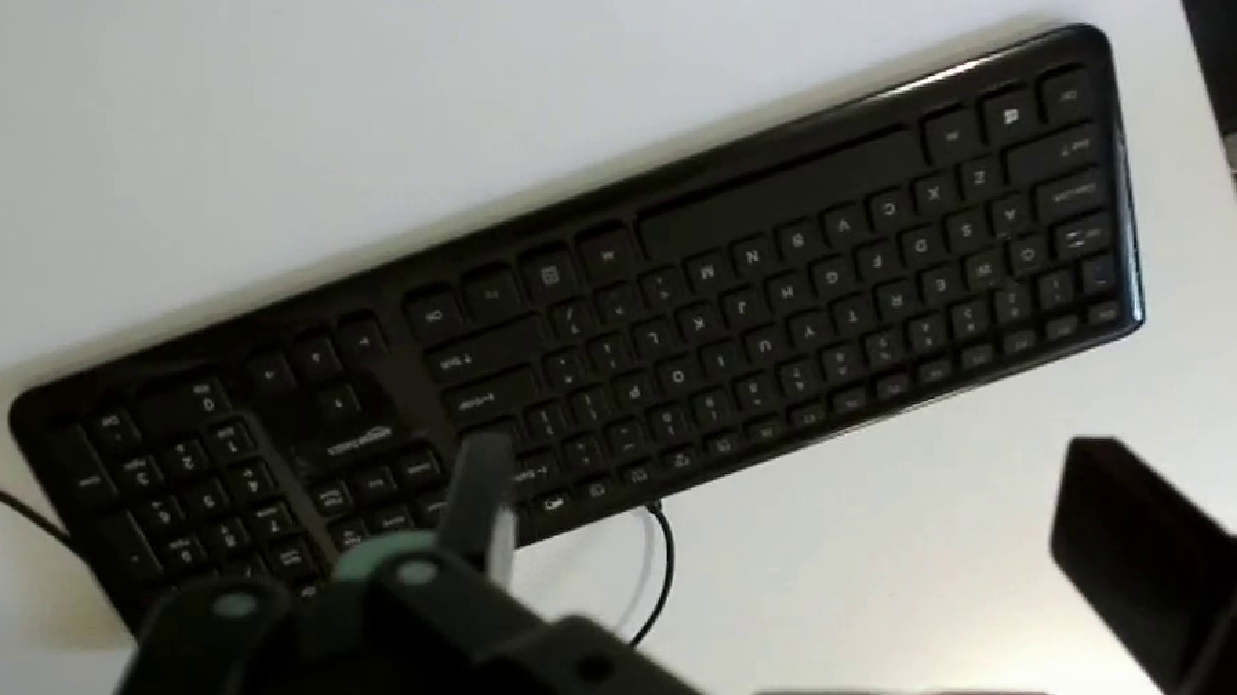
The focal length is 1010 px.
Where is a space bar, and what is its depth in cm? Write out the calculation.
Location: (724, 215)
Opposite edges: (644, 242), (920, 152)
Size in pixels = sqrt((920 - 644)^2 + (242 - 152)^2) = 290 px
Real size ≈ 11.3 cm
Depth = focal length * real size / size in pixels = 1010 * 11.3 / 290 = 39.4 cm
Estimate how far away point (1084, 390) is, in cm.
46.5
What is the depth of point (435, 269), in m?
0.391
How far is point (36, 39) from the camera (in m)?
0.346
